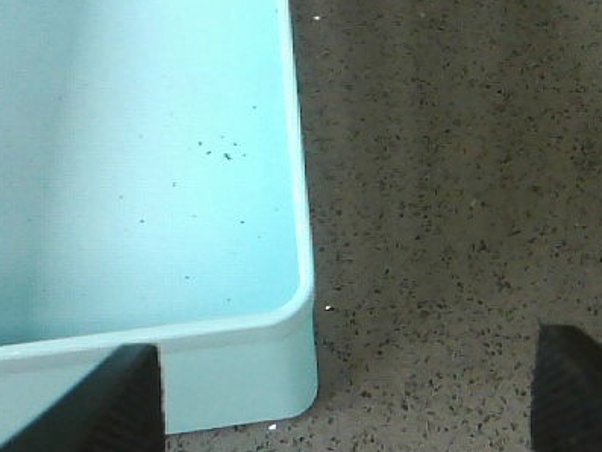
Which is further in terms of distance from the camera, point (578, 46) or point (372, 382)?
point (578, 46)

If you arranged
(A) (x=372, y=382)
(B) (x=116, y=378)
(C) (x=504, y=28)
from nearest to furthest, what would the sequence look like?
(B) (x=116, y=378)
(A) (x=372, y=382)
(C) (x=504, y=28)

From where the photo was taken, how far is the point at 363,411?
301 millimetres

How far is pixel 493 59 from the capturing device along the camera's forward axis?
1.306 feet

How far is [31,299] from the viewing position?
349 mm

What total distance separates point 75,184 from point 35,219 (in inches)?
0.98

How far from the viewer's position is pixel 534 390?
4.40 inches

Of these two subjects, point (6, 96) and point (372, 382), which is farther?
point (6, 96)

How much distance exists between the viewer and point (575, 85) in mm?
379

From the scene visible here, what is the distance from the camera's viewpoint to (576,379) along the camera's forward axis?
0.315 feet

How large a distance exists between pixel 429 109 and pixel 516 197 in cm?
7.0

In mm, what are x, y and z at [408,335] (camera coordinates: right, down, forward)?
(46, 47, 316)

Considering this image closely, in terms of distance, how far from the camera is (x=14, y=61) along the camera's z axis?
0.44 metres

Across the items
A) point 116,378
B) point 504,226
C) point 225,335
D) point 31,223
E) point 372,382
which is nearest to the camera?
point 116,378

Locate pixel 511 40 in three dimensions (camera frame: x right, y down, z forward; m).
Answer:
(0.118, -0.104, 0.404)

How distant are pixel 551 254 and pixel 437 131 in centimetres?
8.9

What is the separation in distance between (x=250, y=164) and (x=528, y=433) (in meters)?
0.18

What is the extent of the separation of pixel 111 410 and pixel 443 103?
0.32m

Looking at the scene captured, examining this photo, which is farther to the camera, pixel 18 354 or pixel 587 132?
pixel 587 132

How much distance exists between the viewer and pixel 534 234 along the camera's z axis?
0.33 metres

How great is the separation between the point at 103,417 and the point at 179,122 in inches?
12.47

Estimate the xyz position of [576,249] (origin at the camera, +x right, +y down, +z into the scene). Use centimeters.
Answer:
(12.4, 1.1, 32.7)

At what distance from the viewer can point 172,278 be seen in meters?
0.34
